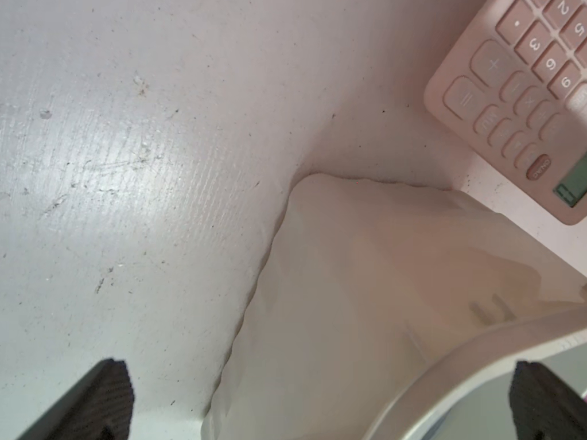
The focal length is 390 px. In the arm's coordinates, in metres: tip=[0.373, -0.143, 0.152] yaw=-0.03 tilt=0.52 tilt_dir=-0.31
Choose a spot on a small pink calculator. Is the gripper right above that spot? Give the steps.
Small pink calculator: at (559, 66)
Spot straight below the gripper: (211, 130)
Gap right in the image ≈ 0.189 m
Gap up in the image ≈ 0.013 m
Image right, in the arm's axes = (cos(yaw), sin(yaw)) = (cos(-0.03), sin(-0.03)) = (1.000, -0.030)
Image up, in the arm's axes = (-sin(yaw), cos(yaw)) = (0.030, 1.000)
Move = gap right × image right + gap up × image up = 0.189 × (1.000, -0.030) + 0.013 × (0.030, 1.000) = (0.189, 0.007) m
Goal = tip + move = (0.373, -0.143) + (0.189, 0.007) = (0.562, -0.136) m
Distance to move = √(0.189² + 0.007²) = 0.189 m
Lined up (within 0.02 m)? 0.189 ≥ 0.02, so no
